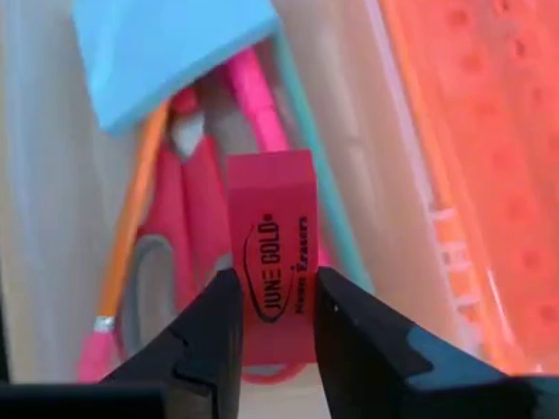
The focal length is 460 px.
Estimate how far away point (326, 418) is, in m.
0.159
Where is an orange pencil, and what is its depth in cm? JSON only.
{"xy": [101, 348], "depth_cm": 16.2}
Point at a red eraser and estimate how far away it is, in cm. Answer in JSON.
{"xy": [271, 184], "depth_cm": 9.2}
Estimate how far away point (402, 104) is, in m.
0.140
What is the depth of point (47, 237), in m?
0.202
